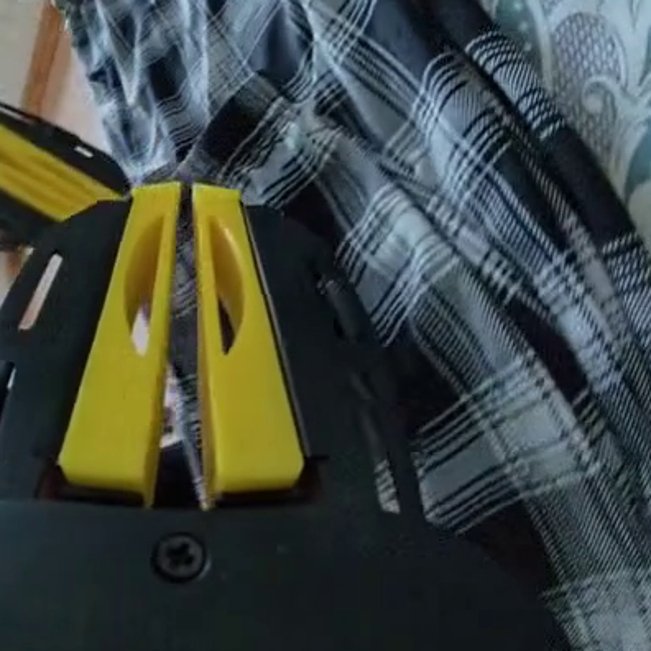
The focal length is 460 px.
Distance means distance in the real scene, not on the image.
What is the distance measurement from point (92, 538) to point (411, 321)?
0.141 metres

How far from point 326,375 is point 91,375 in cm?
3.9

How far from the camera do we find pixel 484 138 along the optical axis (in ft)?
0.465

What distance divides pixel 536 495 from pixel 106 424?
0.467 feet

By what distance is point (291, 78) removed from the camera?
198mm

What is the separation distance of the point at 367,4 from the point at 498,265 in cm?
10.8

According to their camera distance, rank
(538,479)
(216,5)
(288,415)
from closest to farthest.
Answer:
(288,415), (538,479), (216,5)

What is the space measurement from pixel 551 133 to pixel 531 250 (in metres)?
0.035

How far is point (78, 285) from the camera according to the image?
7.7 cm

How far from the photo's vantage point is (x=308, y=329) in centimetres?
8.5

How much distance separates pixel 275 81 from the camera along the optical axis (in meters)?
0.206

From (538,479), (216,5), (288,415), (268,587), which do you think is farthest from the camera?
(216,5)

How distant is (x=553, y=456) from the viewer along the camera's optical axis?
0.481ft

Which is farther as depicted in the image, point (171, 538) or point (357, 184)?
point (357, 184)

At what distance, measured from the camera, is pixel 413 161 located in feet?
0.560

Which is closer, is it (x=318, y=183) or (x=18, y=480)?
(x=18, y=480)

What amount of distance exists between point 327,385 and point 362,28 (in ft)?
0.485

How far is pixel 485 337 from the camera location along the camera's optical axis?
156 millimetres

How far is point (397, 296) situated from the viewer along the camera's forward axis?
17.8 centimetres

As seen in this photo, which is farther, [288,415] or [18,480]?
[288,415]

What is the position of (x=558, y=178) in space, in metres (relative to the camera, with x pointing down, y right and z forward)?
(-0.039, 0.074, 0.133)

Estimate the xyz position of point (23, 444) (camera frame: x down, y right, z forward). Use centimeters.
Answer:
(2.0, -4.2, 5.7)

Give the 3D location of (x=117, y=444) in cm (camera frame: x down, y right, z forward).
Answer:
(1.9, -2.9, 6.3)
